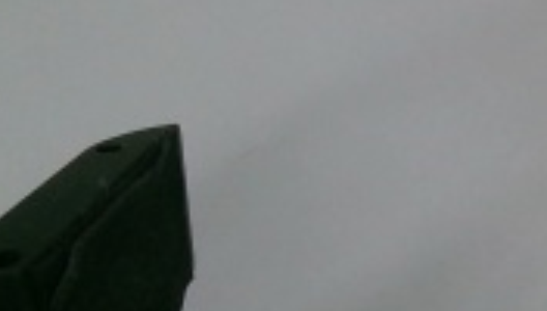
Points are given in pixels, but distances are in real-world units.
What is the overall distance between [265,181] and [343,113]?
3.5 cm

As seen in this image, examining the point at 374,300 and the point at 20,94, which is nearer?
the point at 374,300

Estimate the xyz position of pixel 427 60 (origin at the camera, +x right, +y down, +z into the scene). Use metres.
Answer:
(0.054, -0.033, 0.232)

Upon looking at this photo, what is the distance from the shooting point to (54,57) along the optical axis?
0.229 meters

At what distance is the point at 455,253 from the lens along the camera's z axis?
19.9 cm

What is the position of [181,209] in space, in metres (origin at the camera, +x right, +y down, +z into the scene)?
(-0.012, 0.008, 0.098)

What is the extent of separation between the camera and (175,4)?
241 millimetres

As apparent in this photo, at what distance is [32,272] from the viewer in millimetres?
72

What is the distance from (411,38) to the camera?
237mm

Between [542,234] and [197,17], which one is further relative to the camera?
[197,17]

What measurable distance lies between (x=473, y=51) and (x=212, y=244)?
0.373 ft

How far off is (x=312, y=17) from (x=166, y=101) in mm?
59

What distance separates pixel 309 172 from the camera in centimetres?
21.1

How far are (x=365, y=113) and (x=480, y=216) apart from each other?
0.165ft

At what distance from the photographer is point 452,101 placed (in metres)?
0.225

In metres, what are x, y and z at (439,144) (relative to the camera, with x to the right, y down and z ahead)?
(0.055, -0.004, 0.217)

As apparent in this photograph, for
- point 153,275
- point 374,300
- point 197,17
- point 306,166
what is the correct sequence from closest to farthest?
point 153,275, point 374,300, point 306,166, point 197,17

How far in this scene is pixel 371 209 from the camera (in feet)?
0.673

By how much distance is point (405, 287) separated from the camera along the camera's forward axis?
19.4 cm

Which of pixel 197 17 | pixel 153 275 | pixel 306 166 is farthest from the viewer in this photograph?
pixel 197 17

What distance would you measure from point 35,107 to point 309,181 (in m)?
0.084

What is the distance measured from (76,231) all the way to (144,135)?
0.91 inches

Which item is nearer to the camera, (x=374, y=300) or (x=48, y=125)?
(x=374, y=300)
